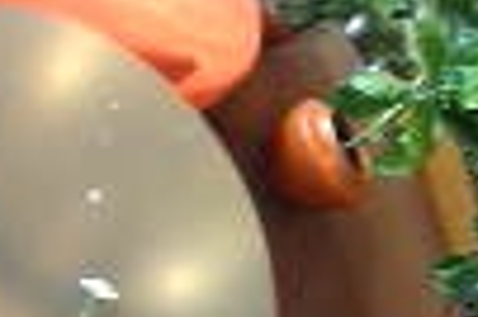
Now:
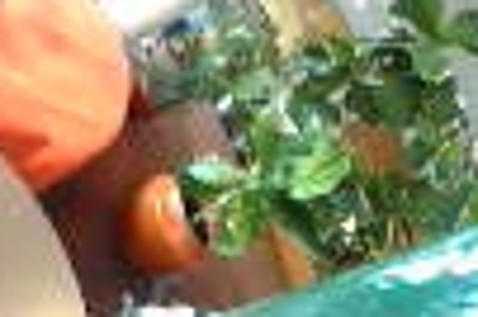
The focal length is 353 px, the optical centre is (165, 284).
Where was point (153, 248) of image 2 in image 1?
[306, 177]
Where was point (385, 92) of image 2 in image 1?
out of view
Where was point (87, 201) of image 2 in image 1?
[232, 131]
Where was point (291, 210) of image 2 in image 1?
[461, 125]
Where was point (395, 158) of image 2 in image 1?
out of view
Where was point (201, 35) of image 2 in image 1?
out of view
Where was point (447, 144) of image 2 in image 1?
out of view
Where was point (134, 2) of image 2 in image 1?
out of view
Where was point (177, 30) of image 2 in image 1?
out of view
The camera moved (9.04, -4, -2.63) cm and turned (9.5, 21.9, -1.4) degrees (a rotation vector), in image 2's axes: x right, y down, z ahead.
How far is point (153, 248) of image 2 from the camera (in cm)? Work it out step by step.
Same point in image 1: (306, 177)
Lens distortion: too large to triangulate
Depth ≈ 200.8 cm
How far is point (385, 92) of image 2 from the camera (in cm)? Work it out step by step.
Same point in image 1: out of view, so can't triangulate
Depth ≈ 128.8 cm
